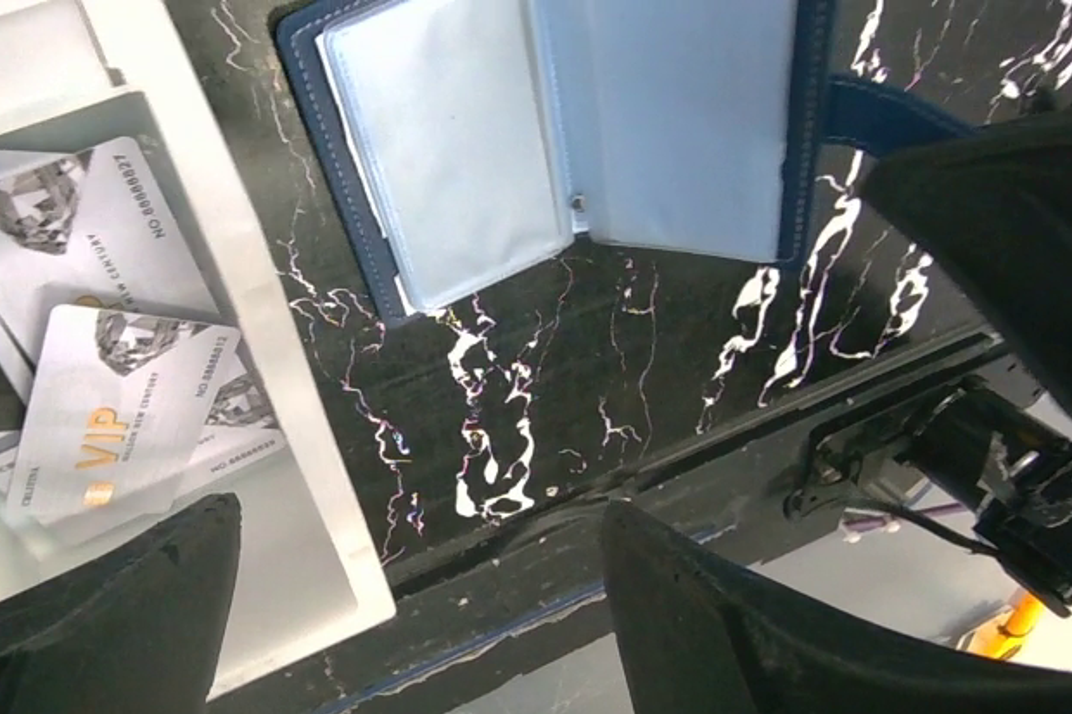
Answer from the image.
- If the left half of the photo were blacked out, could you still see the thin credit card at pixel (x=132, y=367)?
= no
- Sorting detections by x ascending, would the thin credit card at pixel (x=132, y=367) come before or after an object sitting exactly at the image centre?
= before
